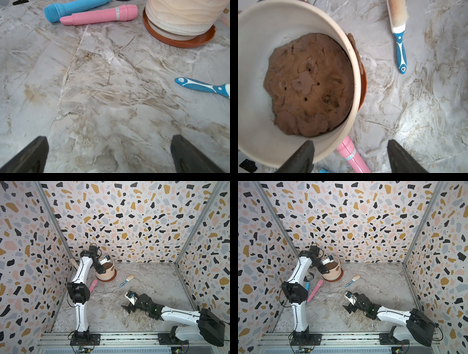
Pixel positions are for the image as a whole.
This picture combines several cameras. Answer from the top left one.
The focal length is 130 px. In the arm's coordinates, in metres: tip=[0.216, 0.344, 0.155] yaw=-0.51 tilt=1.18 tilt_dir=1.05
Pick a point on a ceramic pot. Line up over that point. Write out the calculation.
Ceramic pot: pixel (188, 7)
Going straight down, the gripper lands at: (107, 167)
Error right in the image ~ 0.173 m
Error up in the image ~ 0.263 m
Image right, in the arm's axes = (cos(yaw), sin(yaw)) = (cos(-0.51), sin(-0.51)) = (0.873, -0.488)
Image up, in the arm's axes = (-sin(yaw), cos(yaw)) = (0.488, 0.873)
Move = error right * image right + error up * image up = 0.173 * (0.873, -0.488) + 0.263 * (0.488, 0.873) = (0.279, 0.145) m
New position = tip + move = (0.216, 0.344) + (0.279, 0.145) = (0.495, 0.489) m
Distance to move = sqrt(0.279**2 + 0.145**2) = 0.314 m
Lined up to begin with (within 0.02 m)? 0.314 >= 0.02, so no
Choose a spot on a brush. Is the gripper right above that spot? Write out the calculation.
Brush: pixel (228, 92)
Going straight down, the gripper lands at: (107, 167)
Error right in the image ~ 0.244 m
Error up in the image ~ 0.116 m
Image right, in the arm's axes = (cos(yaw), sin(yaw)) = (cos(-0.51), sin(-0.51)) = (0.873, -0.488)
Image up, in the arm's axes = (-sin(yaw), cos(yaw)) = (0.488, 0.873)
Move = error right * image right + error up * image up = 0.244 * (0.873, -0.488) + 0.116 * (0.488, 0.873) = (0.270, -0.018) m
New position = tip + move = (0.216, 0.344) + (0.270, -0.018) = (0.486, 0.326) m
Distance to move = sqrt(0.270**2 + (-0.018)**2) = 0.271 m
Lined up (within 0.02 m)? 0.271 >= 0.02, so no
